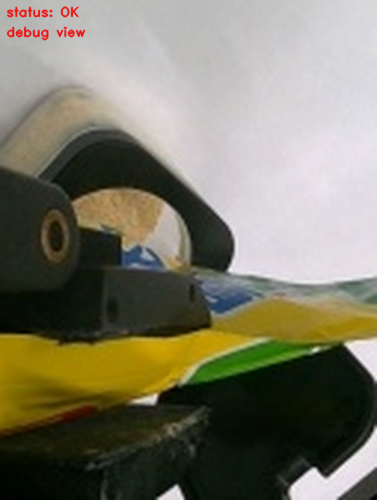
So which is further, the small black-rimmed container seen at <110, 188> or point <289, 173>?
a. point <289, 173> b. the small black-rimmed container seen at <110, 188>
a
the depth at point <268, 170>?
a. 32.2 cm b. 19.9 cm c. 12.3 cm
a
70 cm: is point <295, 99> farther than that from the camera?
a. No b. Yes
a
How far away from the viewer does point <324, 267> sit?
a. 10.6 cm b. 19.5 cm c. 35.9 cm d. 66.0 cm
c
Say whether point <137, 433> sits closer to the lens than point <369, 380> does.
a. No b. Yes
b
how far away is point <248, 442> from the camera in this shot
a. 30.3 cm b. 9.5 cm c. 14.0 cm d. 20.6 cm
d
